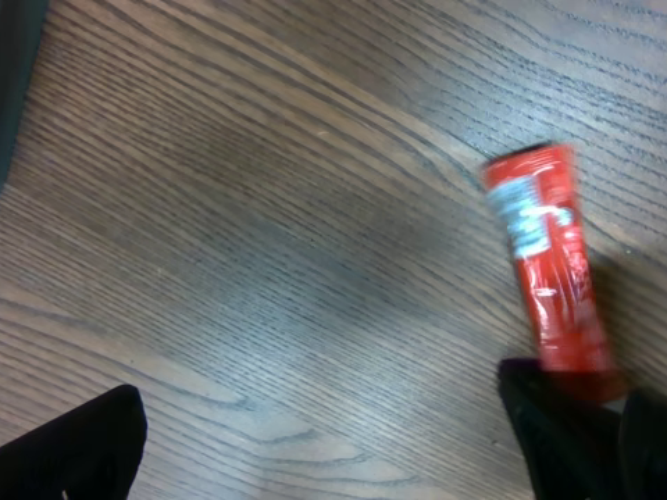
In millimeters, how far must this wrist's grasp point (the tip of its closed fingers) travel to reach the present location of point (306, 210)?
125

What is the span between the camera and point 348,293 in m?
0.216

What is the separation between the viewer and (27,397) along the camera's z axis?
0.260 m

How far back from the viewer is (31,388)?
25.7cm

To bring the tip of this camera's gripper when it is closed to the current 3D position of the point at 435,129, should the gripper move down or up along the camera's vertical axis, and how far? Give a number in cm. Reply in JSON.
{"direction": "up", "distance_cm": 8.5}

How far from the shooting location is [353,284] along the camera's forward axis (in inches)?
8.42

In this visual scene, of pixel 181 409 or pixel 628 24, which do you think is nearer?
pixel 628 24

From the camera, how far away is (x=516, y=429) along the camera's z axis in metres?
0.202

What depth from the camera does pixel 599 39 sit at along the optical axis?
0.557ft

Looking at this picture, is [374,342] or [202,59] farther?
[374,342]

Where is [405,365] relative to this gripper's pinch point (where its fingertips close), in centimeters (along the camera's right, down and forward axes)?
(2.8, 2.4, 12.8)

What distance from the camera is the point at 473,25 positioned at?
175mm

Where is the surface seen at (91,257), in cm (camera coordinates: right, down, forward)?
(-11.6, 0.4, 22.8)

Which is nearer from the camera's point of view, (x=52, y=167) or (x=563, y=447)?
(x=563, y=447)

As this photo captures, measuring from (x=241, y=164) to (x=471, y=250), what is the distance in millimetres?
110

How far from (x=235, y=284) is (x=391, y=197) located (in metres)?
0.086

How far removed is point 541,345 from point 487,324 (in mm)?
26

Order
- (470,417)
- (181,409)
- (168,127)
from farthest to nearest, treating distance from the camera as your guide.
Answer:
(181,409), (470,417), (168,127)

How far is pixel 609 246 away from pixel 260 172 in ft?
0.525

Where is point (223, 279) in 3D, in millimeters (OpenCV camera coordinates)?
(-52, 14, 222)

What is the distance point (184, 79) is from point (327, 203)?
79 millimetres

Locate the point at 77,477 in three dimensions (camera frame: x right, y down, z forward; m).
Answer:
(-0.045, 0.040, 0.083)

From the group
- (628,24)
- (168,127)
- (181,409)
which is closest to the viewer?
(628,24)

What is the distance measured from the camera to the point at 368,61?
184 mm

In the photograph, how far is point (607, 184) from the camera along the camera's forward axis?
0.605ft

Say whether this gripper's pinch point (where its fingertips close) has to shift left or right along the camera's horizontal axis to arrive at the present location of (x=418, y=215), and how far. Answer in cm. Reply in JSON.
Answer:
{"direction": "right", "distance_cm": 3.0}

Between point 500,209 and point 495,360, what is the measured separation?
7.6 cm
